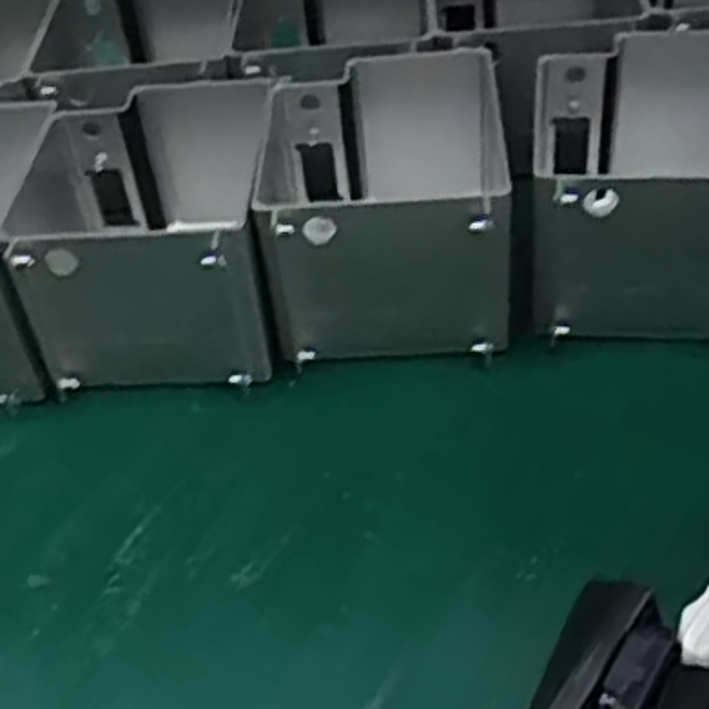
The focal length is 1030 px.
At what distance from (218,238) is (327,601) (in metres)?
0.178

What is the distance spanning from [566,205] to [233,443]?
0.682 feet

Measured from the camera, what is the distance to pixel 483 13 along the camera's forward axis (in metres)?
0.710

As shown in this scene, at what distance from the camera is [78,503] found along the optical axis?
0.509 meters

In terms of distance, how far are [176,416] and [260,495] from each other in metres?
0.072

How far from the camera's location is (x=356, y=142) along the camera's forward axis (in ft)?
2.036

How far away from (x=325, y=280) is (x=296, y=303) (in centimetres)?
2.1

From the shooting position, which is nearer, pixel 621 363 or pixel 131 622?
pixel 131 622

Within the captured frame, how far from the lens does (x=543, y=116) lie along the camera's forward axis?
612 mm

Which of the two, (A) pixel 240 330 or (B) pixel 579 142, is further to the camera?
(B) pixel 579 142

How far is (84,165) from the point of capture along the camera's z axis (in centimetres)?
60.9

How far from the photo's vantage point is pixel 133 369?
562mm

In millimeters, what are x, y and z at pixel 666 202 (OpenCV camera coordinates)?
(149, -73, 494)

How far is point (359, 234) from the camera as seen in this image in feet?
1.681

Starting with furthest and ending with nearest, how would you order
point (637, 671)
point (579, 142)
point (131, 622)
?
point (579, 142) > point (131, 622) > point (637, 671)

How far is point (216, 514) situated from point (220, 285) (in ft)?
0.368

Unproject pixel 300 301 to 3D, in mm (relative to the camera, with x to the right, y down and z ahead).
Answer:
(-29, -28, 540)

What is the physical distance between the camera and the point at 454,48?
0.607 meters

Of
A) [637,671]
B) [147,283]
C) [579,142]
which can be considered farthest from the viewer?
[579,142]

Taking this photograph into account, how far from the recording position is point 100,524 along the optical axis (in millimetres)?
500

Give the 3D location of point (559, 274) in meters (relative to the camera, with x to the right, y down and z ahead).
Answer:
(0.107, -0.042, 0.537)

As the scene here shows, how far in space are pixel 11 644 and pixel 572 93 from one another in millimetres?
419

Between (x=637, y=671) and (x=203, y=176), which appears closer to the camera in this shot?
(x=637, y=671)
